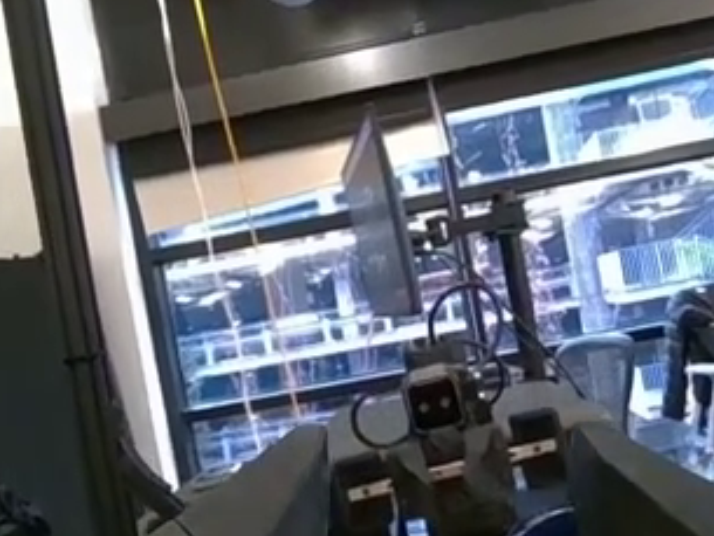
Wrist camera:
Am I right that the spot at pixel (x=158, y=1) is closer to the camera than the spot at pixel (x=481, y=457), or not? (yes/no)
no
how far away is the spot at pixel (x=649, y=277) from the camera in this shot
3.64 metres
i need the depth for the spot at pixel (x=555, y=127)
3.72 metres
